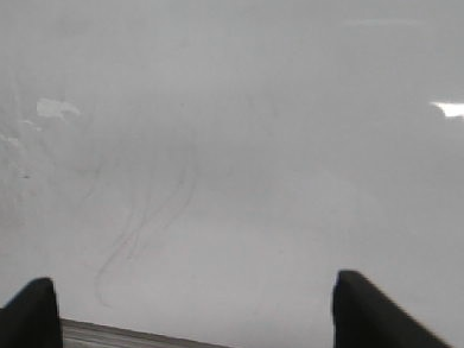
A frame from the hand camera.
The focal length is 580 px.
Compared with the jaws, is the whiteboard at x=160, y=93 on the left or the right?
left
